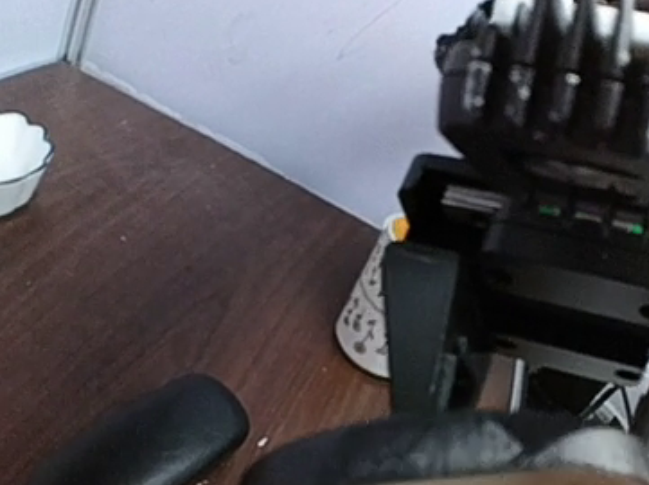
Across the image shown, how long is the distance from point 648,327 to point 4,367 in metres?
0.390

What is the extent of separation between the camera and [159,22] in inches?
30.82

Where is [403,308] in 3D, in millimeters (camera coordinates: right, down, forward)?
(19, 16, 144)

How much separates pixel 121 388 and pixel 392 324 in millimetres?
310

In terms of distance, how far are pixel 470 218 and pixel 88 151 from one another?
560 mm

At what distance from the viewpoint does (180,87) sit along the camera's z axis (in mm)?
806

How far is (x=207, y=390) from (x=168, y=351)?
2.95 inches

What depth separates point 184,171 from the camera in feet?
2.175

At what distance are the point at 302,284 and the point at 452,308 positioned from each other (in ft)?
1.437

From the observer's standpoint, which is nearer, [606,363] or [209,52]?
[606,363]

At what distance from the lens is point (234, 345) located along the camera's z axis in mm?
477

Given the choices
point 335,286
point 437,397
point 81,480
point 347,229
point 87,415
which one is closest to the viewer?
point 437,397

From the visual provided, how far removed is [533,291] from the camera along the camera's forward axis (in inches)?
5.68

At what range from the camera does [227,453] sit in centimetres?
36.4

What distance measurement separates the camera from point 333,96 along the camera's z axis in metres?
0.739

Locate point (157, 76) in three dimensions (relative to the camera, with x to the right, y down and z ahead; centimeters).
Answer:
(-23.7, -23.3, 81.2)

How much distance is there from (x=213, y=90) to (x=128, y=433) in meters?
0.553

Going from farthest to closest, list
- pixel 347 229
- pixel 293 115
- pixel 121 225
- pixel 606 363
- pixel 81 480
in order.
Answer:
pixel 293 115, pixel 347 229, pixel 121 225, pixel 81 480, pixel 606 363

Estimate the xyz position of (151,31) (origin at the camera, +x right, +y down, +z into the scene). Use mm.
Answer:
(-244, -292, 790)

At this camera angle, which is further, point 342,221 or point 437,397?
point 342,221

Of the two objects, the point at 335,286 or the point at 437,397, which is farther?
the point at 335,286

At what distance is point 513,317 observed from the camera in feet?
0.567

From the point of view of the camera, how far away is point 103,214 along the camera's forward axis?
0.547 m
